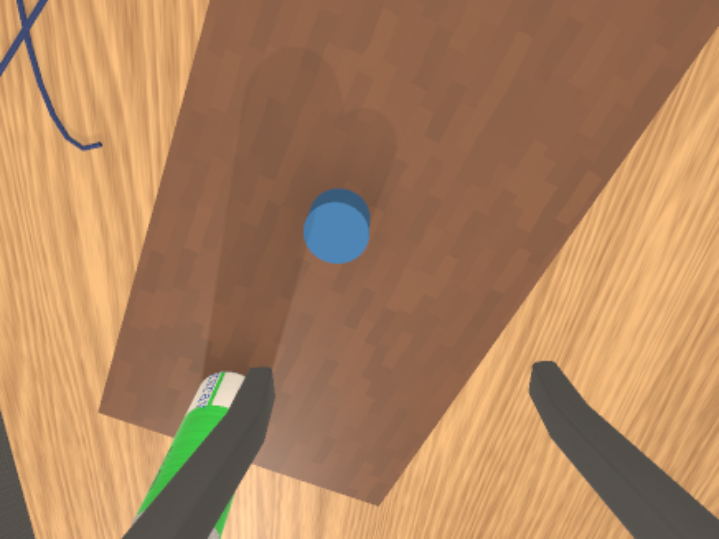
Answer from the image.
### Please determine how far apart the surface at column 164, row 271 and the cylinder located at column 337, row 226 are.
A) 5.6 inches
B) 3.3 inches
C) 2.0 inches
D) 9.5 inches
A

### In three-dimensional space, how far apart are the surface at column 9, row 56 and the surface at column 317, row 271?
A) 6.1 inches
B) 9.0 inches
B

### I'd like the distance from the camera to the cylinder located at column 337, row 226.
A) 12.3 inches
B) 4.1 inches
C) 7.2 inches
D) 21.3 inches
A

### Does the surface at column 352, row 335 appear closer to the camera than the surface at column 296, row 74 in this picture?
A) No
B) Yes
A

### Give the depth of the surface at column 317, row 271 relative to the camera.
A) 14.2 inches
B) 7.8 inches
A

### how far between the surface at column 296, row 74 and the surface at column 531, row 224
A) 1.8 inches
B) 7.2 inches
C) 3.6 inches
B

